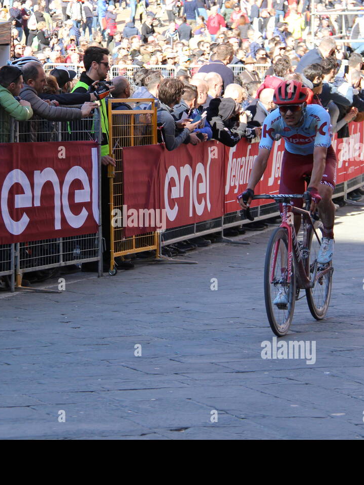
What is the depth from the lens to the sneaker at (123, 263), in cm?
2307.8
